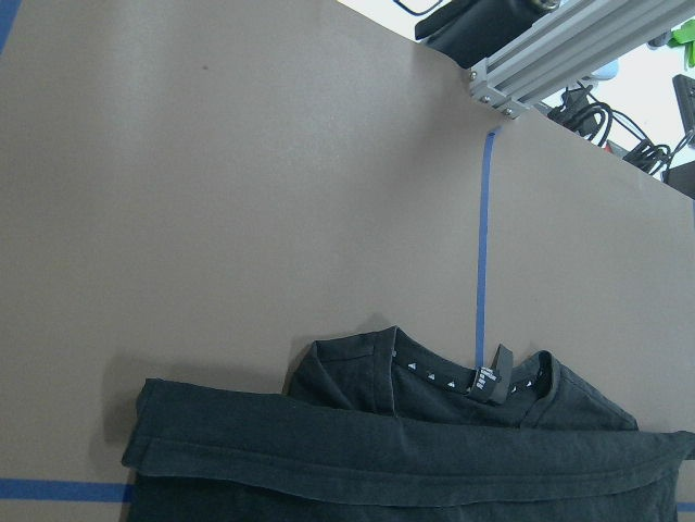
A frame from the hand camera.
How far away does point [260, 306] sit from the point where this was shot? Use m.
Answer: Maybe 0.35 meters.
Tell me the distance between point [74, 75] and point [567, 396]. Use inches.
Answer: About 19 inches.
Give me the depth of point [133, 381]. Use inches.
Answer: It's 12 inches away.
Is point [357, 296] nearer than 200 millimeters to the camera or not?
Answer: no
